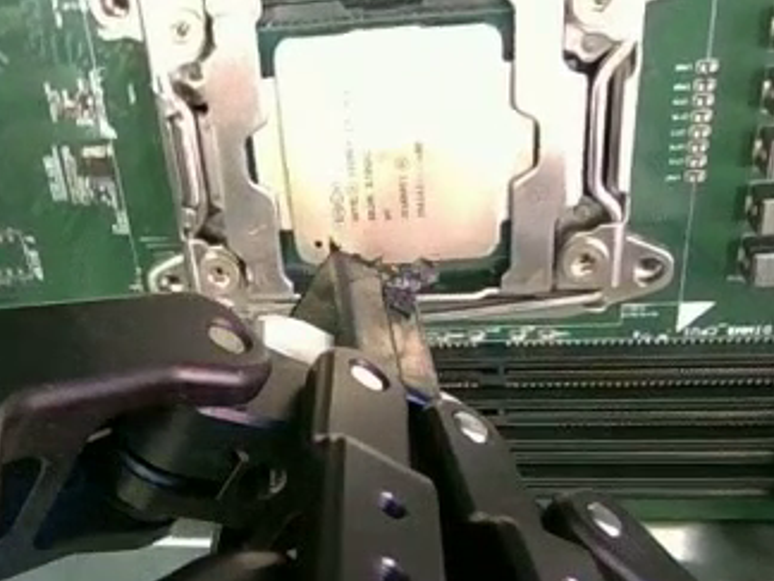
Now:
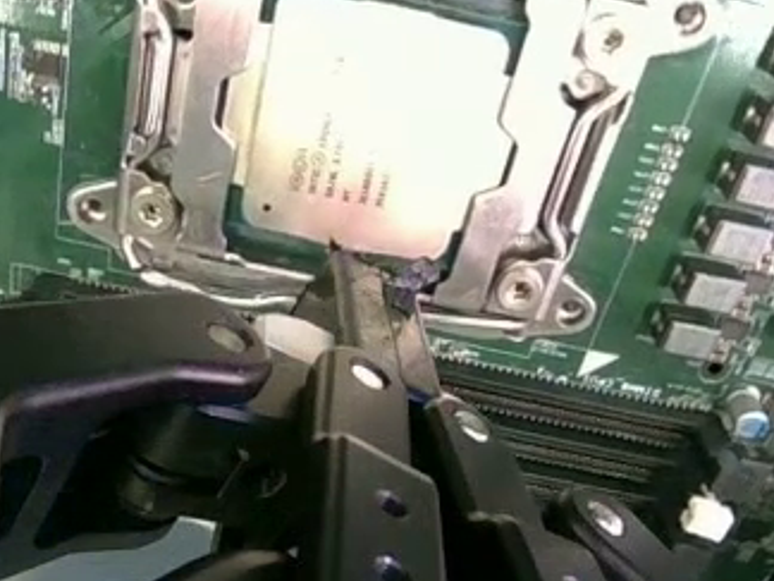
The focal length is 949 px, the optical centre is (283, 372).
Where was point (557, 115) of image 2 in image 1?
[570, 84]
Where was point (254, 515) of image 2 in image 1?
on the gripper
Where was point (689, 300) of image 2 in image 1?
[766, 229]
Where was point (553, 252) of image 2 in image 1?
[609, 216]
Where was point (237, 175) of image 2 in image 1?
[284, 221]
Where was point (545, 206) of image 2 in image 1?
[587, 174]
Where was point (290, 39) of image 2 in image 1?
[294, 86]
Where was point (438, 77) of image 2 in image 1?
[441, 82]
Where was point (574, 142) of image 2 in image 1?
[596, 104]
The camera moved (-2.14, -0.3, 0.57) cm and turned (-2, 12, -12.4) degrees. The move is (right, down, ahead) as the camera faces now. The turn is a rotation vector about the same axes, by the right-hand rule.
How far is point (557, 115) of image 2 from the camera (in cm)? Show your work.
Same point in image 1: (570, 84)
Lens distortion: small
Without the rotation = (570, 84) rotated by (2, -12, 12.4) degrees = (422, 107)
Parallax in x = 422 - 557 = -135 px
Pixels from centre = 422 - 283 = 139 px
Depth = (focal length · move right - pixels from centre · move ahead) / parallax = (949 · (-2.14) - 139 · 0.57) / (-135) = (-2030.86 - 79.23) / (-135) = -2110.09 / (-135) = 15.6 cm
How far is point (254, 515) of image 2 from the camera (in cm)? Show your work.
Same point in image 1: it moves with the camera, so can't triangulate
Estimated depth ≈ 11.1 cm
